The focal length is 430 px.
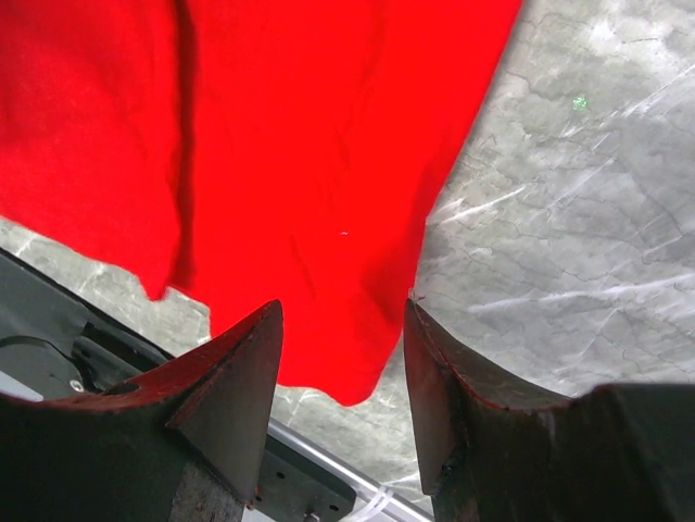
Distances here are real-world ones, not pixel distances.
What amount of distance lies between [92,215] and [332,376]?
0.144 meters

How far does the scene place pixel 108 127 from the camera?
0.182 meters

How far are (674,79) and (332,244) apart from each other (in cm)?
12.8

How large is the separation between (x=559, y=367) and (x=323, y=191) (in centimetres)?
12.7

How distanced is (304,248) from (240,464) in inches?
4.08

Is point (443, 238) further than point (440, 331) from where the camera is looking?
Yes

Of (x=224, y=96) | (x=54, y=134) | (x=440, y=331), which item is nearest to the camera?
(x=440, y=331)

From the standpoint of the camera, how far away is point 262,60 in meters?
0.149

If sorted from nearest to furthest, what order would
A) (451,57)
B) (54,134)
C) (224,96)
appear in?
(451,57), (224,96), (54,134)

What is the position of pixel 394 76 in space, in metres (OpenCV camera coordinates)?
(0.013, -0.060, 0.141)

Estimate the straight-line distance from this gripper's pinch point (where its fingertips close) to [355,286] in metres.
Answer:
0.038

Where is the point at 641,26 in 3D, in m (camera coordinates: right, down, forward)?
(0.082, -0.066, 0.121)

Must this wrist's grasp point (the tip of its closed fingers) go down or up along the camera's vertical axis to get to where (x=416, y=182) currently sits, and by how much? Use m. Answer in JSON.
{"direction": "up", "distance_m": 0.047}

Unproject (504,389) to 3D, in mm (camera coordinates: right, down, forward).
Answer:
(26, 23, 74)

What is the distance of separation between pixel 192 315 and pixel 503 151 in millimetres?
176

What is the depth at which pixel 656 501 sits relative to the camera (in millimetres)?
29

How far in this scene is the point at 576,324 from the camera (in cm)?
17.3

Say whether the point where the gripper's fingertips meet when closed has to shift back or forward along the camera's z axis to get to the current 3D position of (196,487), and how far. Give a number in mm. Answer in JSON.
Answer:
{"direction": "back", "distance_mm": 76}

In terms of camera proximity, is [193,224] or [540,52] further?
[193,224]

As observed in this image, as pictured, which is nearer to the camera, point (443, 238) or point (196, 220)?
point (443, 238)

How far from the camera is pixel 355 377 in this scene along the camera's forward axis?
21.4cm

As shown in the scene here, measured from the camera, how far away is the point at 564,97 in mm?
135

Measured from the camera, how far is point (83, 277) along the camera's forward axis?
23.8cm

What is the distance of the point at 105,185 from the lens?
0.646 ft

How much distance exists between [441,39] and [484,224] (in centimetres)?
6.7

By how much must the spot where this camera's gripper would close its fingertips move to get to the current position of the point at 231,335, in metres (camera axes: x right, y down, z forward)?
(-0.027, 0.001, -0.039)

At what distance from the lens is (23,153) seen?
20.1cm
